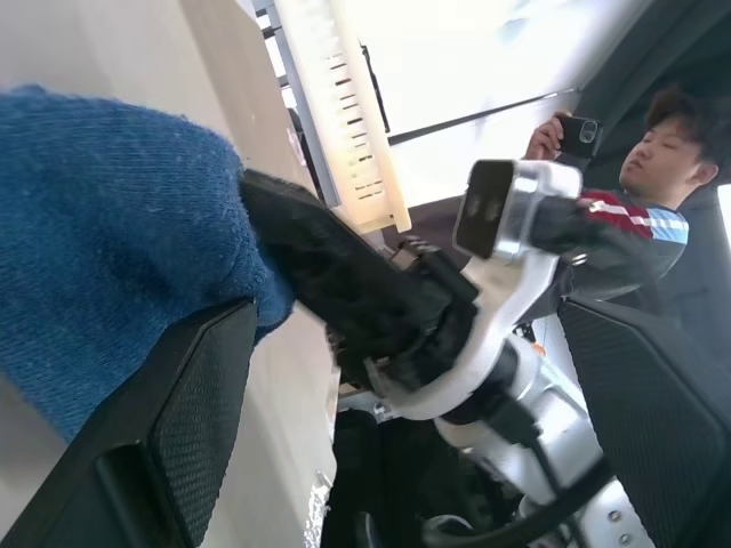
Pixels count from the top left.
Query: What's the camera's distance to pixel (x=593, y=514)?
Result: 19.1 centimeters.
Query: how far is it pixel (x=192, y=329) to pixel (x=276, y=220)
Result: 4.5 centimeters.
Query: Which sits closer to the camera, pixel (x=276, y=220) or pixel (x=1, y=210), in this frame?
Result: Pixel (x=1, y=210).
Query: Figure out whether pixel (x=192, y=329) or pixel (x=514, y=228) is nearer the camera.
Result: Pixel (x=192, y=329).
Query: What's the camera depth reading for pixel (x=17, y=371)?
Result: 8.1 centimeters.
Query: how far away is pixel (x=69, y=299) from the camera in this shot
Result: 8.7 centimeters.
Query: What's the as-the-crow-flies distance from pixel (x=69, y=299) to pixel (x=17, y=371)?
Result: 1.5 centimeters.
